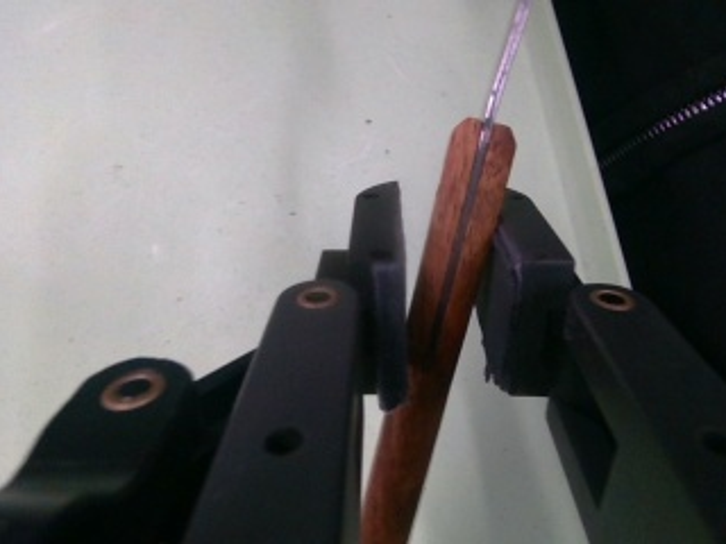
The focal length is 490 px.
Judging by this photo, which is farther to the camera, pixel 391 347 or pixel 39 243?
pixel 39 243

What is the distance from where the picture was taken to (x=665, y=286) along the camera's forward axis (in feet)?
0.562

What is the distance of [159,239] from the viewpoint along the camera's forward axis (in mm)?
187

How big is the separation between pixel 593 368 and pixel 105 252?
0.586 feet

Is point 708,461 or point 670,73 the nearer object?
point 708,461

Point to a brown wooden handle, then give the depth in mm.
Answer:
(445, 282), 81 mm

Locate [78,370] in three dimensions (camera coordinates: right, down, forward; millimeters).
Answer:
(-98, 34, 178)

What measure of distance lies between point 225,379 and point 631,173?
169mm

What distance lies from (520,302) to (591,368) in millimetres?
16

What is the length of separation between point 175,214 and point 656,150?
0.589ft

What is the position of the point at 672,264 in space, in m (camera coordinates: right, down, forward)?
(0.113, -0.003, 0.170)

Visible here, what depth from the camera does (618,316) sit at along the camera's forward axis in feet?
0.219

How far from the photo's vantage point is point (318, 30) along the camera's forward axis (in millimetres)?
205

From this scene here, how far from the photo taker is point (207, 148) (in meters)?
0.196

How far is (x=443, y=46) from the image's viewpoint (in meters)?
0.196

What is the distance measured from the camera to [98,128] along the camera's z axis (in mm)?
203

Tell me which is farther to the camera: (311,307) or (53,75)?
(53,75)

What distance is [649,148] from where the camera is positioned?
6.77 inches
